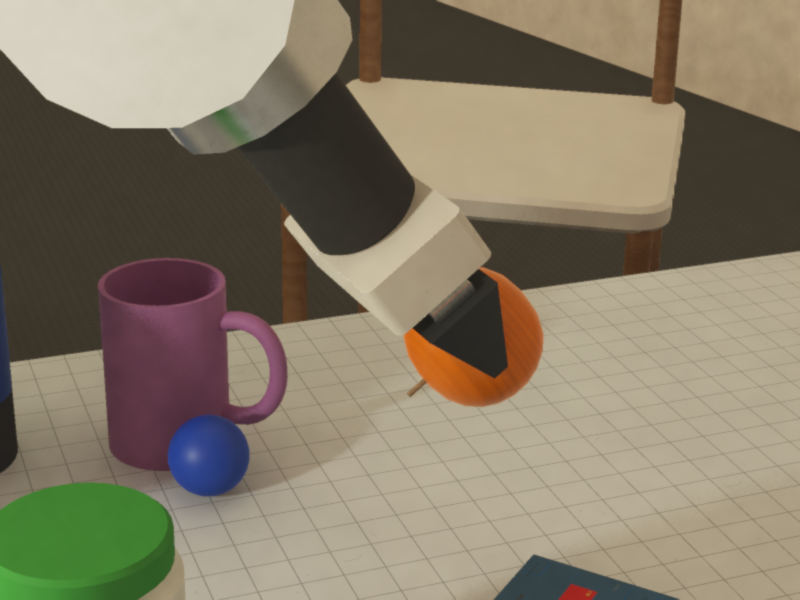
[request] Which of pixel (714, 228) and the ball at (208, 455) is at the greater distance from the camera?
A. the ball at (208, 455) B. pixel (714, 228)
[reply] B
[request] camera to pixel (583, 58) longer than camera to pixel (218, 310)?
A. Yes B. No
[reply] A
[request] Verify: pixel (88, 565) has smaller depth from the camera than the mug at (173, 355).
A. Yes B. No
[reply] A
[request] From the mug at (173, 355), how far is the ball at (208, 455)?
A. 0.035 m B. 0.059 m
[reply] B
